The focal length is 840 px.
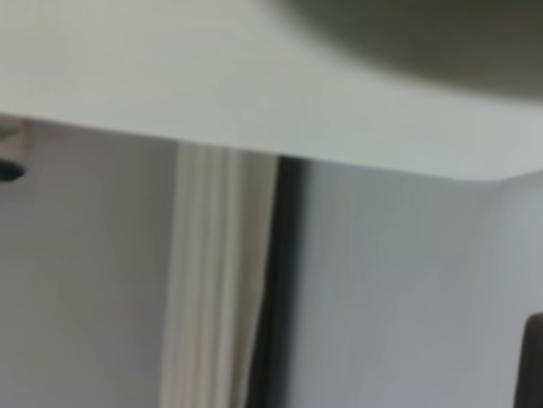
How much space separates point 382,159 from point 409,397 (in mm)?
313

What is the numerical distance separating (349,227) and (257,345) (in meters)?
0.30

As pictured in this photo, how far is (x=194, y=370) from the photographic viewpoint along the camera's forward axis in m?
1.26

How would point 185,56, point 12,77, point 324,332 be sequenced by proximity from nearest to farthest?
1. point 185,56
2. point 12,77
3. point 324,332

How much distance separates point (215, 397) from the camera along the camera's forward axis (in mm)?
1215

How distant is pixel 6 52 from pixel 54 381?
42.03 inches

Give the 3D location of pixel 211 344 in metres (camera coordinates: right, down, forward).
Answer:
(-0.089, 0.207, 1.245)

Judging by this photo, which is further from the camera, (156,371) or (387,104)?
(156,371)

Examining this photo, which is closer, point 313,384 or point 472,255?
point 472,255

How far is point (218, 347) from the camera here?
123.1 cm

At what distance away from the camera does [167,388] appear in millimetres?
1292

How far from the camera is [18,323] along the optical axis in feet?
4.60

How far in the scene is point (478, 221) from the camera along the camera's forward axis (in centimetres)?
73.4

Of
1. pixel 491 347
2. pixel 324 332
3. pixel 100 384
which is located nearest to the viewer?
pixel 491 347

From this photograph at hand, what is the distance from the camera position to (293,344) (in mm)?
1170

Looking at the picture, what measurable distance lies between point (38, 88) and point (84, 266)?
0.99m

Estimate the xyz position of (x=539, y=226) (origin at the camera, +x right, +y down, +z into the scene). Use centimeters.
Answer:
(20.6, 1.7, 64.4)

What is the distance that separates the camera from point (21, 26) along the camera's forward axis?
38.3 centimetres

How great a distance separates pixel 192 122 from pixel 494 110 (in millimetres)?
190

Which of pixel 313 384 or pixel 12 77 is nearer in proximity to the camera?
pixel 12 77

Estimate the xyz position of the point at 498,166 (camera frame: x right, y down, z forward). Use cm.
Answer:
(16.4, -2.7, 60.4)

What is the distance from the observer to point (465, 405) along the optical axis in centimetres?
71.9

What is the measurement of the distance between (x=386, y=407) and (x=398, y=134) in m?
0.42
